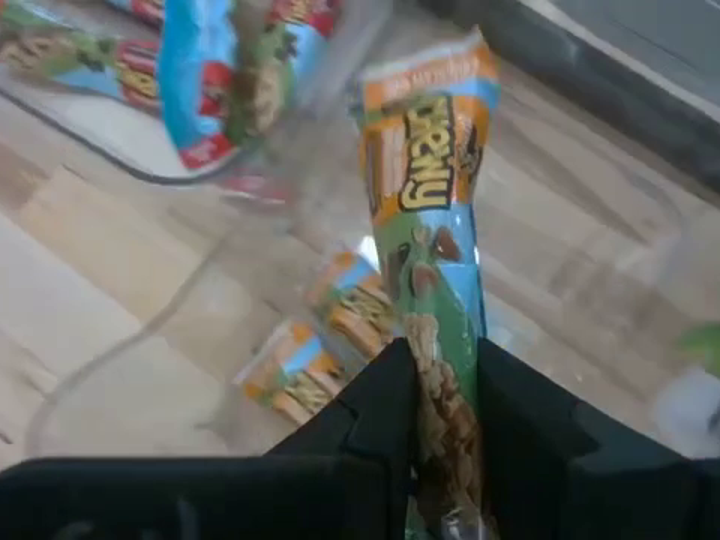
**Compare the depth of the orange-and-green wrapped granola bar at x=431, y=225 and the surface at x=138, y=164; which is closer to the camera? Answer in a sentence.**
Of the orange-and-green wrapped granola bar at x=431, y=225 and the surface at x=138, y=164, the lower depth value goes to the orange-and-green wrapped granola bar at x=431, y=225.

**Measure how far the orange-and-green wrapped granola bar at x=431, y=225 and the surface at x=92, y=386 are from each other. (Unit: centimeters) Answer in a sentence.**
The segment joining the orange-and-green wrapped granola bar at x=431, y=225 and the surface at x=92, y=386 has a length of 22.6cm.

**Along the viewing direction, how far away is the surface at x=677, y=470 in centimeters? Answer in a sentence.**
Looking through the camera, the surface at x=677, y=470 is about 3.6cm away.

**What's the depth to the surface at x=608, y=144 in centimeters? Tell me briefly.**
The surface at x=608, y=144 is at a depth of 25.7cm.

**Depth to the surface at x=71, y=195, please. (Unit: centimeters) Tell me briefly.**
Measured from the camera, the surface at x=71, y=195 is 27.1cm away.

